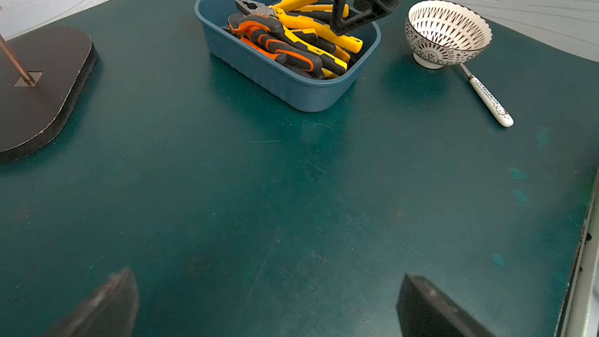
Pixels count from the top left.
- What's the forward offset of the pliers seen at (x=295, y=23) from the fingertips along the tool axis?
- Approximately 0.316 m.
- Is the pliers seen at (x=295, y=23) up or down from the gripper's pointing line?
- Shift up.
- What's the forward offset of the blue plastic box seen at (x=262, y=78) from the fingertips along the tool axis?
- Approximately 0.292 m.
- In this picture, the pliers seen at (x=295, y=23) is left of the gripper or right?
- I'd say right.
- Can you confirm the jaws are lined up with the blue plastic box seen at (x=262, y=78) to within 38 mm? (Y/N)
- Y.
